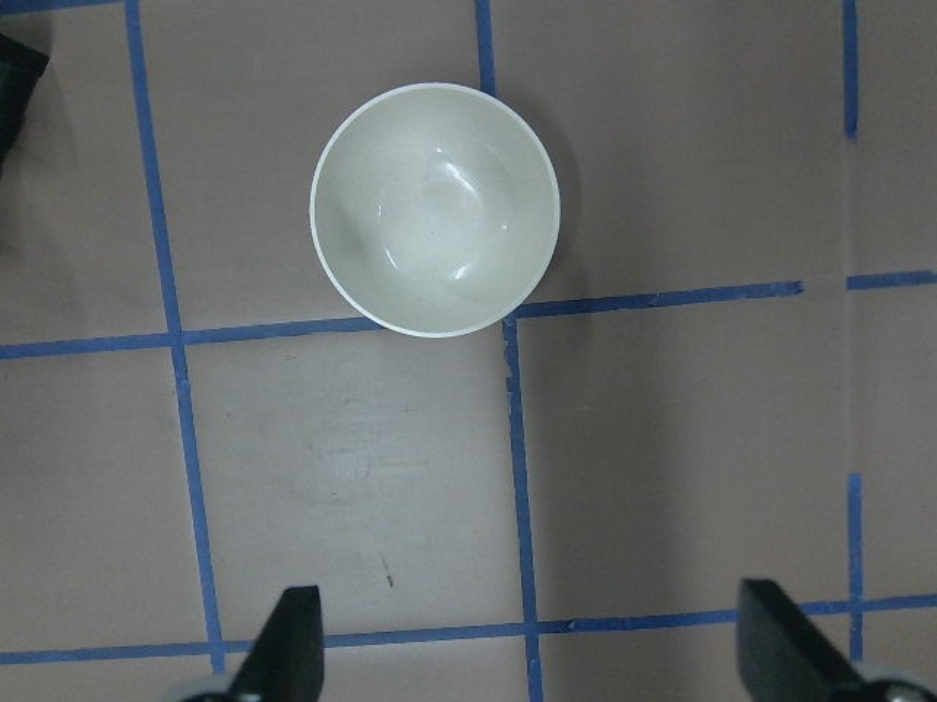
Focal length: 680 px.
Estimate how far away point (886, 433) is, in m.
0.484
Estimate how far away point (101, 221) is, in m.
0.483
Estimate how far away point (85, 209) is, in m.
0.482
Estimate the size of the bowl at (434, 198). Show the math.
Real size ≈ 15.3 cm
Edge pixels: (434, 84), (434, 337)
Size in pixels = 337 − 84 = 253 px
